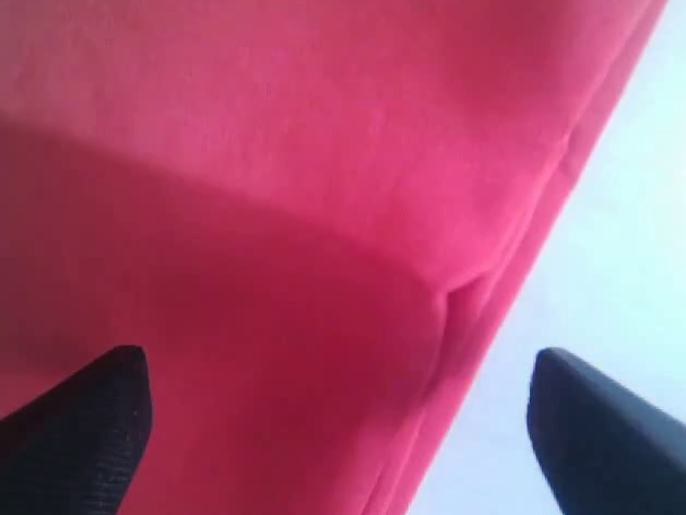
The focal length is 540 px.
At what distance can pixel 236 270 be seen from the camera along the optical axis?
0.125 metres

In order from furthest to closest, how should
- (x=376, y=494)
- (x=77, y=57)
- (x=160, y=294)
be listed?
1. (x=376, y=494)
2. (x=160, y=294)
3. (x=77, y=57)

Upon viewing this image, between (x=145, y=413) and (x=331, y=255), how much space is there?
0.053 metres

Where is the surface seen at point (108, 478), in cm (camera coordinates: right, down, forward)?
(-4.3, 4.1, 10.1)

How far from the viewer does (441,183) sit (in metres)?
0.118

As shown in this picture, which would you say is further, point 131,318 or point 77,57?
point 131,318

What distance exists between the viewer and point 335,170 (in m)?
0.116

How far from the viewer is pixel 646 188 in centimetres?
12.2

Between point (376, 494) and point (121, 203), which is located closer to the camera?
point (121, 203)

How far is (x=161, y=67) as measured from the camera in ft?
0.349

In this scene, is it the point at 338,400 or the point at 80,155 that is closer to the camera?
the point at 80,155

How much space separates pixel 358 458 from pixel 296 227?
0.067 m

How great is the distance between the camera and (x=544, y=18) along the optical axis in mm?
105

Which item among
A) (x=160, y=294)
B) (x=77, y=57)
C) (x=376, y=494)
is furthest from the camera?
(x=376, y=494)

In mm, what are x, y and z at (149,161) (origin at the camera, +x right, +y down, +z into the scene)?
(-41, -20, 114)

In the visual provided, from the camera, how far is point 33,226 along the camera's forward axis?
0.390 ft

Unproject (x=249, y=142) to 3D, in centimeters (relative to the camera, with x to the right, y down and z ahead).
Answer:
(-2.0, -2.4, 11.3)

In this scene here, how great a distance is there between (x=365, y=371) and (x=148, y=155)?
0.238ft

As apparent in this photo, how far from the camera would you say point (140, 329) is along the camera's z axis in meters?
0.130

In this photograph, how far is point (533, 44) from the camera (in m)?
0.107

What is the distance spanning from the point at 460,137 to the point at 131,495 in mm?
126

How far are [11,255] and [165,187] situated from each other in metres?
0.039

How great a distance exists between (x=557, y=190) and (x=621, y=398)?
0.152ft
